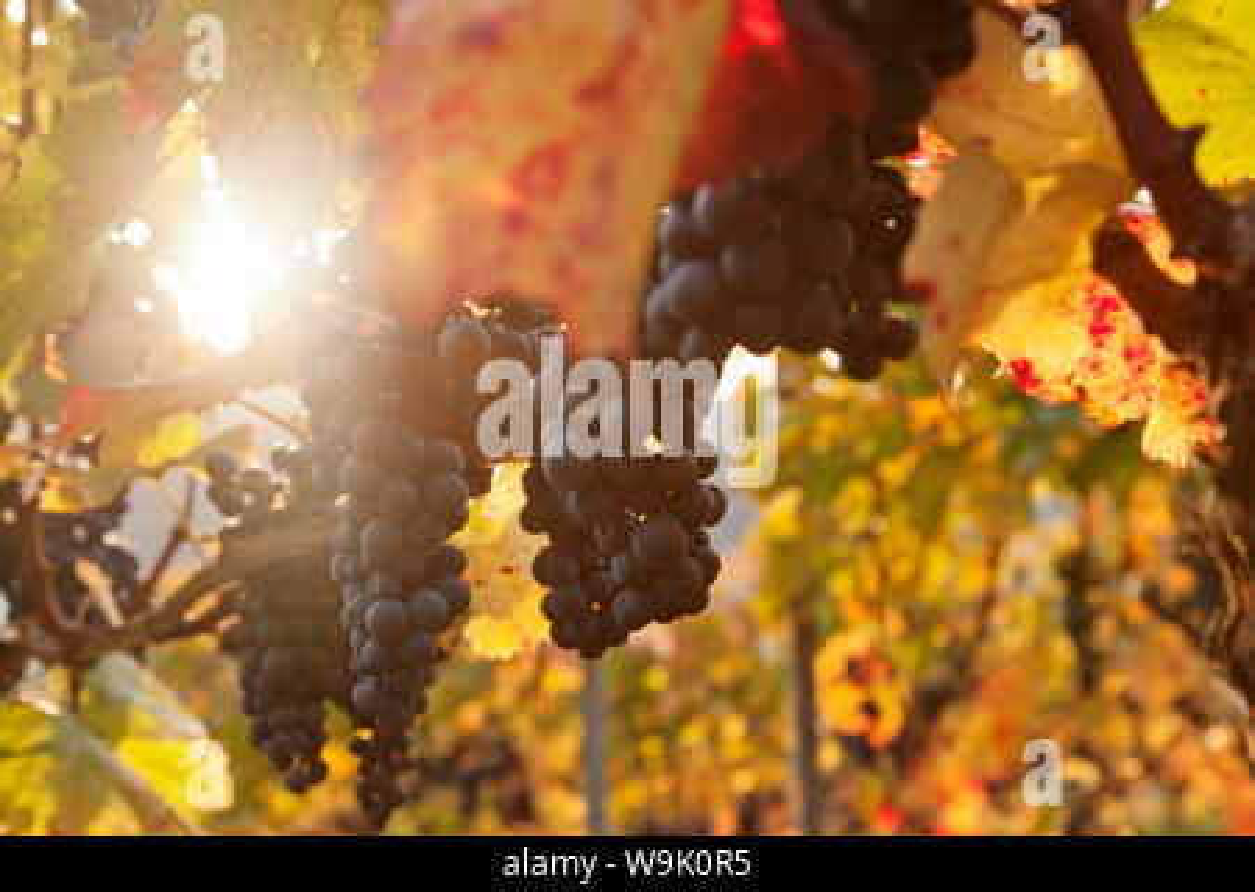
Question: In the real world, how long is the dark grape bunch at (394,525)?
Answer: The estimated length of the dark grape bunch at (394,525) is 7.1 in.

